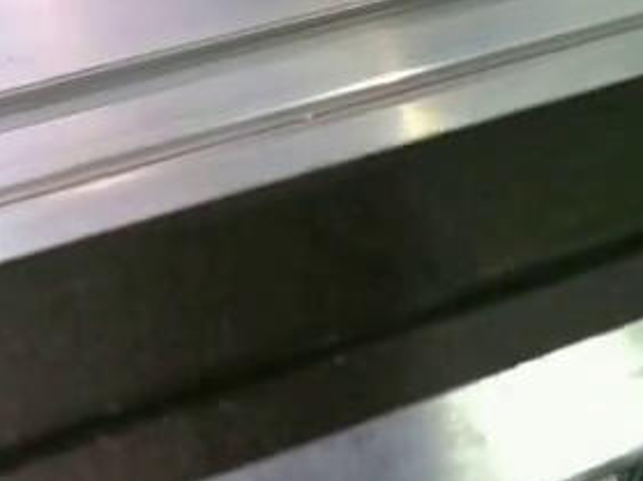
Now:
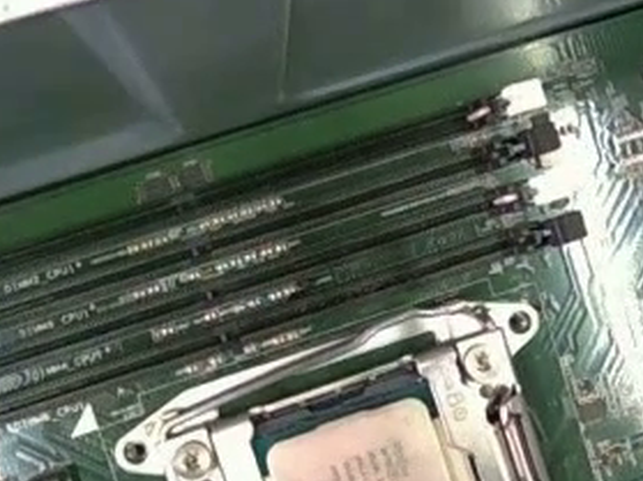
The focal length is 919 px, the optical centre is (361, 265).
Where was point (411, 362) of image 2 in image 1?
out of view
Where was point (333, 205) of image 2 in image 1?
out of view
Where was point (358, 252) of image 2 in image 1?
out of view
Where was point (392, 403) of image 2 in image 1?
out of view
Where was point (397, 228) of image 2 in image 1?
out of view
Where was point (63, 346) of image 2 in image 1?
out of view
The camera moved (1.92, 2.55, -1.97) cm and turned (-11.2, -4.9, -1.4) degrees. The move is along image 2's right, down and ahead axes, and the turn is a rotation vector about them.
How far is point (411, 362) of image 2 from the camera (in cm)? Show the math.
Same point in image 1: out of view, so can't triangulate
Depth by eye ~ 21.0 cm
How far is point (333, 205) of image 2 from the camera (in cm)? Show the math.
Same point in image 1: out of view, so can't triangulate
Depth by eye ~ 21.1 cm
